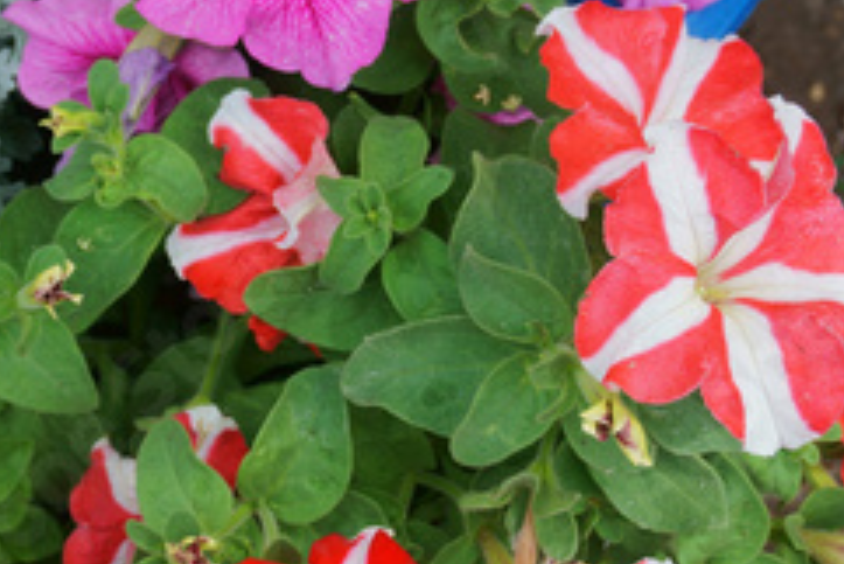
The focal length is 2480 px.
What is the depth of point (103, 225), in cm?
56.5
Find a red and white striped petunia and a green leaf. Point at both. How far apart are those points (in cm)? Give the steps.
Red and white striped petunia: at (737, 289), depth ≈ 47.8 cm
Green leaf: at (520, 253), depth ≈ 52.0 cm
Offset across the image ≈ 3.7 cm
Depth offset = 52.0 − 47.8 = 4.2 cm
Distance = √(offset across the image² + depth offset²) = √(3.7² + 4.2²) = 5.6 cm
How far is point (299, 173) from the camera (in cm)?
55.6
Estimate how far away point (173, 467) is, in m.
0.519
